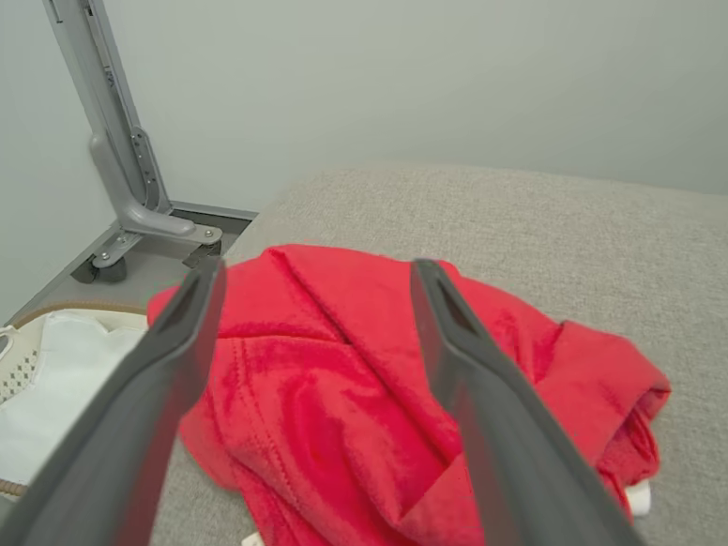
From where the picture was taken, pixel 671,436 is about 216 mm away.
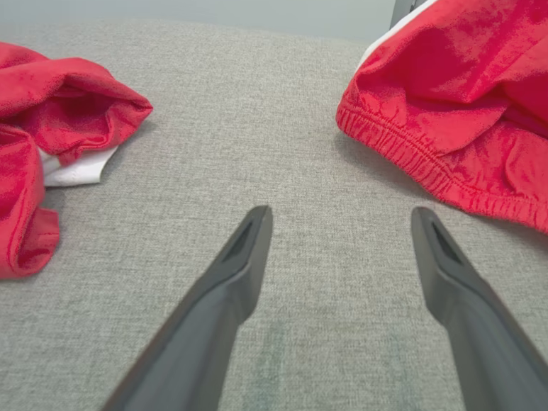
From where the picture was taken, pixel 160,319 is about 149 mm away.
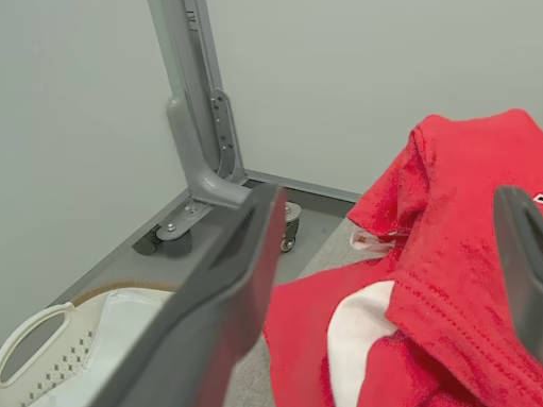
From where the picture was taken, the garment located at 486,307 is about 173 mm away.
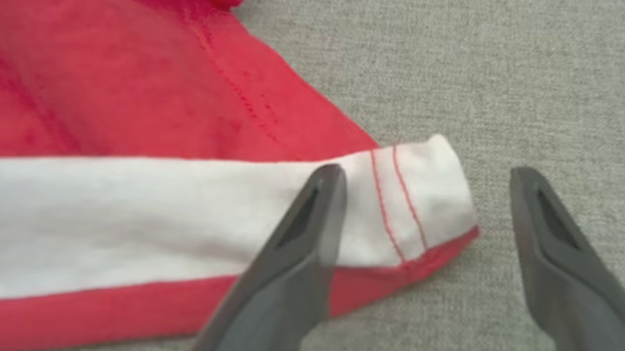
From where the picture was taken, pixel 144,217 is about 112 mm away.
